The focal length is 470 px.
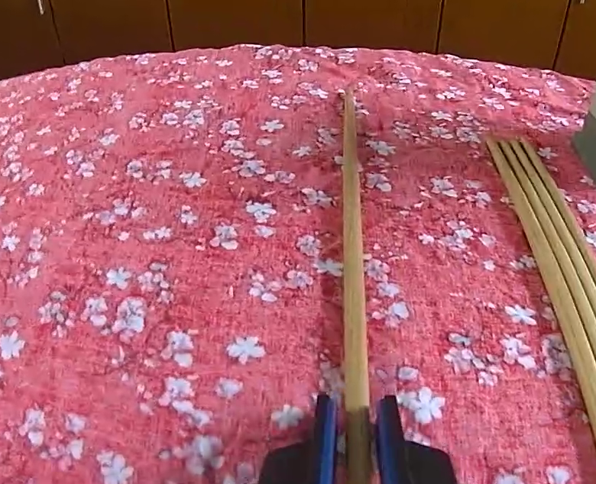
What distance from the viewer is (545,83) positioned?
0.28 m

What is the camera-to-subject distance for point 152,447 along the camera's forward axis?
121mm

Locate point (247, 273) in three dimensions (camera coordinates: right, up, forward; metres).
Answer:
(-0.018, -0.011, 0.167)

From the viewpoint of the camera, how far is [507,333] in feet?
0.47

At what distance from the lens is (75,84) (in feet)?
1.00

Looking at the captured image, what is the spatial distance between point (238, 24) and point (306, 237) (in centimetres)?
124.1

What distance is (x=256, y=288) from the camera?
162 millimetres

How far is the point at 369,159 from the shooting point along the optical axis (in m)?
0.22

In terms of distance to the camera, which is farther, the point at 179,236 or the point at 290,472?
the point at 179,236

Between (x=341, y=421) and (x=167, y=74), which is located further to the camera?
(x=167, y=74)

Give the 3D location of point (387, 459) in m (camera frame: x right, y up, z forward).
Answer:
(0.018, -0.044, 0.088)

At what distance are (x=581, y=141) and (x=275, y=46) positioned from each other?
0.692 ft

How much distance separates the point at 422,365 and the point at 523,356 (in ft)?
0.12

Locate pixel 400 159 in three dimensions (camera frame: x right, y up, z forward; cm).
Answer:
(4.7, 3.9, 21.5)

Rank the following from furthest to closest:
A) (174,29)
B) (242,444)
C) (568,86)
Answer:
(174,29), (568,86), (242,444)

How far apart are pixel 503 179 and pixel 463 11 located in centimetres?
119.8

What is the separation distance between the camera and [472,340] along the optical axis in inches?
5.61

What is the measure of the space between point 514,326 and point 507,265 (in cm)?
3.0

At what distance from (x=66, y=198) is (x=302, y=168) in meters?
0.11

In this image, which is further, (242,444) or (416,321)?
(416,321)

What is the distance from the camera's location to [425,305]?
0.504 feet

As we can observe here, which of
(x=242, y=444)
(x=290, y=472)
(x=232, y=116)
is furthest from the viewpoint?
(x=232, y=116)

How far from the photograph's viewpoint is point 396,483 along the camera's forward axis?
7.9cm
